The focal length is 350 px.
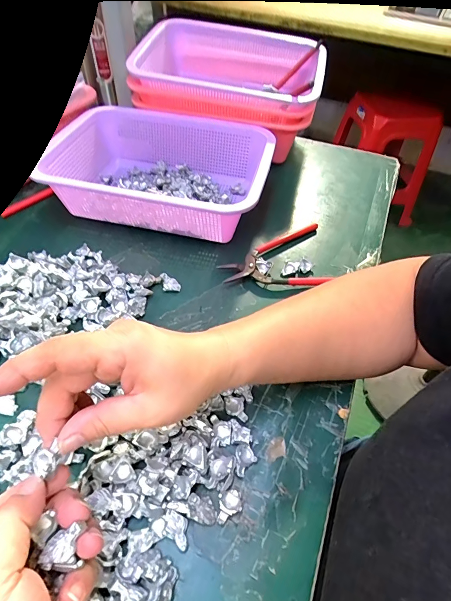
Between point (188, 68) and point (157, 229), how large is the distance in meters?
0.33

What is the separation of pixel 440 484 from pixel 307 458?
116mm

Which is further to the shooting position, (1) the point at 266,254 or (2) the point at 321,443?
(1) the point at 266,254

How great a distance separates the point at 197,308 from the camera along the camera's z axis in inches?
14.23

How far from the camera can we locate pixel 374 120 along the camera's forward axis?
124.3 centimetres

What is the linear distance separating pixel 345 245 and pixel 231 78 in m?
0.36

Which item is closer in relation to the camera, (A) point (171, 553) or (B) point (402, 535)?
(B) point (402, 535)

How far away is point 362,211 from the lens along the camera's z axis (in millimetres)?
479

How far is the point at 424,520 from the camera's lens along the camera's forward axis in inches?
6.47

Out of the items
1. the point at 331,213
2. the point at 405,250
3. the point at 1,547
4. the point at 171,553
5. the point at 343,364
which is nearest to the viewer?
the point at 1,547

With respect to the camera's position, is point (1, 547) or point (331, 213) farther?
point (331, 213)

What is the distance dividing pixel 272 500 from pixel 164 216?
30.9cm

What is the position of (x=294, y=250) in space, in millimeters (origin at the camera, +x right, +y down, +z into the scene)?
(83, -60, 414)

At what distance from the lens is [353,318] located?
0.892 feet

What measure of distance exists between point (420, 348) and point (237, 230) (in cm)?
23.4

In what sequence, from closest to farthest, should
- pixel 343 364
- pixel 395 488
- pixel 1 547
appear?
pixel 1 547 → pixel 395 488 → pixel 343 364

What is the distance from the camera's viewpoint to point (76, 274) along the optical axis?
352mm

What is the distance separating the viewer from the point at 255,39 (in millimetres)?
539

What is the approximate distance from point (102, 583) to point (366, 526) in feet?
0.53

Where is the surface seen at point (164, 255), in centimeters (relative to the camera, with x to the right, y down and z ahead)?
(-7.3, -5.3, 40.9)

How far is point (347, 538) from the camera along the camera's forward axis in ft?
0.67

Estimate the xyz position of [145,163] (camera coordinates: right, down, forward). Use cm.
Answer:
(-11.8, -20.2, 51.0)

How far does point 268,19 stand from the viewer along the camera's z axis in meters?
1.01
